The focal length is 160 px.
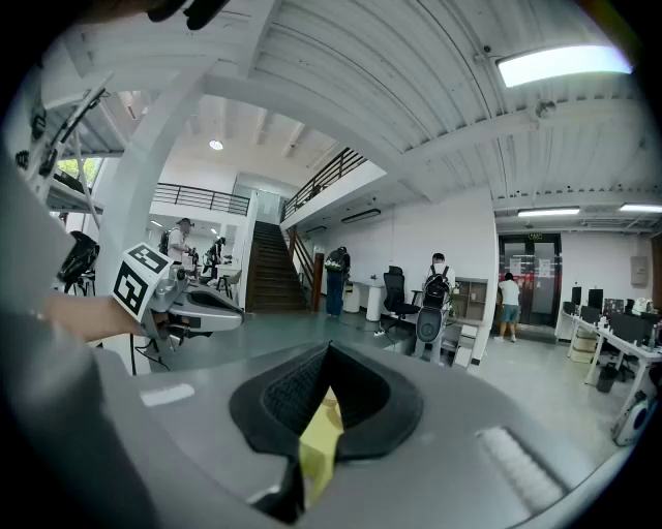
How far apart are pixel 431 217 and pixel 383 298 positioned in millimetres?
1801

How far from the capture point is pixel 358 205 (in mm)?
3486

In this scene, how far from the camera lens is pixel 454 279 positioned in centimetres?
173.3

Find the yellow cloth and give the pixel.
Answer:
(318, 444)

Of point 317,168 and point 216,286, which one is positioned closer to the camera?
point 216,286

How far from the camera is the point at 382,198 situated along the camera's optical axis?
120.21 inches

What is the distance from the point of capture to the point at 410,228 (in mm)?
2872

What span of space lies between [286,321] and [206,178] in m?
6.39

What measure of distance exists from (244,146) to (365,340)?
778.4 centimetres

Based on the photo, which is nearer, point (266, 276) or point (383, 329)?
point (383, 329)

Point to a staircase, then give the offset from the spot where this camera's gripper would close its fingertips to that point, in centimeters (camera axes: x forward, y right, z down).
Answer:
(271, 269), offset (369.6, -151.3, 6.9)

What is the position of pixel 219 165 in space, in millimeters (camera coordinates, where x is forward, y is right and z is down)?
(4864, -4507, -3992)

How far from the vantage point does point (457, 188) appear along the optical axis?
2.10 meters

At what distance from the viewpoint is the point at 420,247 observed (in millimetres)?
2668

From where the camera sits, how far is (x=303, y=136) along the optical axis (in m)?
4.70

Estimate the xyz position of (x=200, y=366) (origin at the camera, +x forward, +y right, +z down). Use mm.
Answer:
(968, -1146, 892)

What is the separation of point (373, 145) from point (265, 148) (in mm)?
6324

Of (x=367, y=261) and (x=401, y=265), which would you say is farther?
(x=367, y=261)

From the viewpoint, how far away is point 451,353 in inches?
76.60
